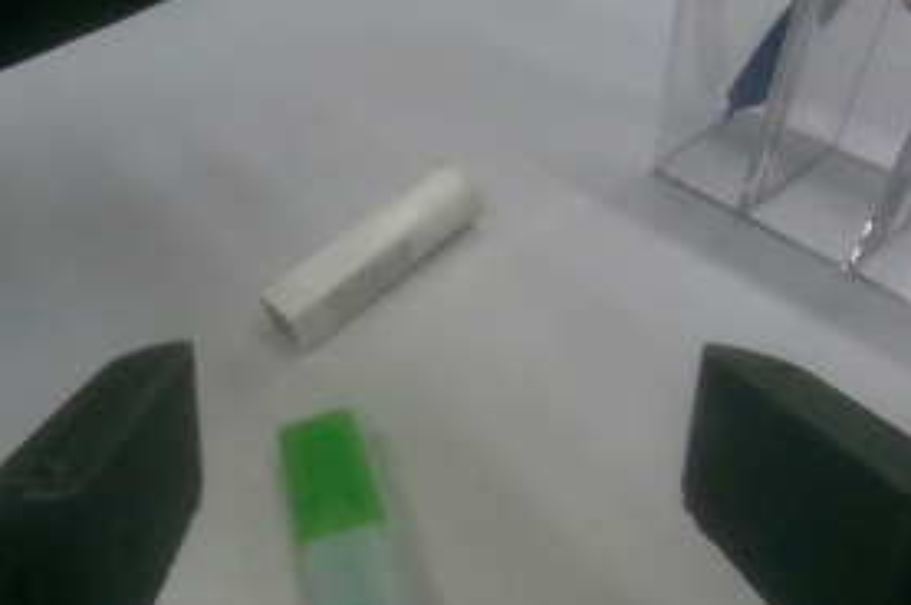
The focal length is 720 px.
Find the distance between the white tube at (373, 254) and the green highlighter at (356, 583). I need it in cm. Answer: 11.5 centimeters
